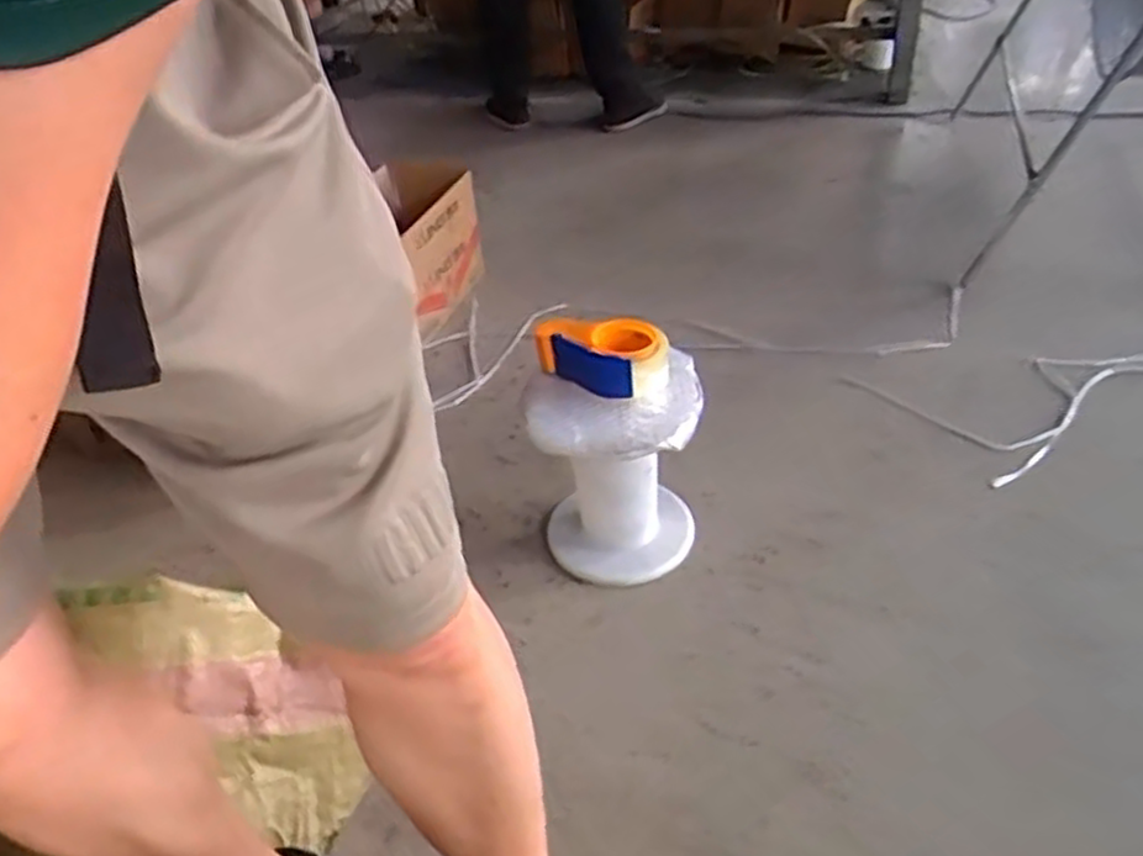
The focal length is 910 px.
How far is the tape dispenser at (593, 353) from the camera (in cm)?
110.9
